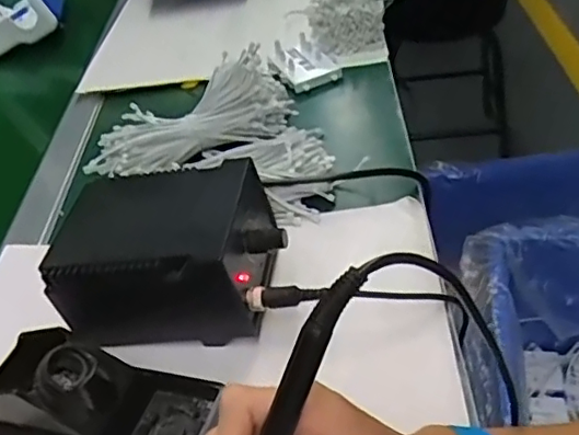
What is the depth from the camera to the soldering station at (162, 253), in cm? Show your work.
Edges: (50, 245), (284, 245)
Actual size across the view ≈ 17.9 cm
Size in the image = 284 - 50 = 234 px
Focal length ≈ 620 px
Depth = focal length × actual size / size in the image = 620 × 17.9 / 234 = 47.4 cm
